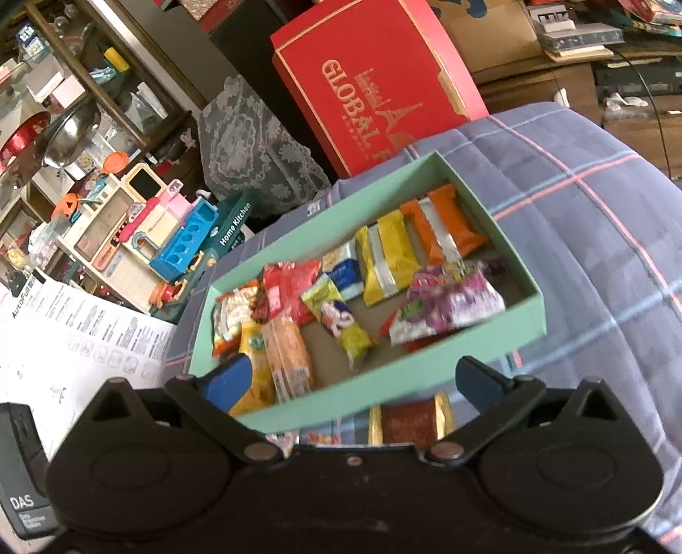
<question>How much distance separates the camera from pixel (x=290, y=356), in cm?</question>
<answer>30.4 centimetres.</answer>
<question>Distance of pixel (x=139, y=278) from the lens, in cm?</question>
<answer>87.3 centimetres.</answer>
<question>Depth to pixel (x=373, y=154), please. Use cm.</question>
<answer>59.9 centimetres.</answer>
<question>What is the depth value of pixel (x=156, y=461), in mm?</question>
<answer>45 millimetres.</answer>
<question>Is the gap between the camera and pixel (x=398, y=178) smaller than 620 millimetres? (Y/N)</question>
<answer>Y.</answer>
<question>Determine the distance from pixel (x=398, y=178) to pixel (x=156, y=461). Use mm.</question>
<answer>370 millimetres.</answer>
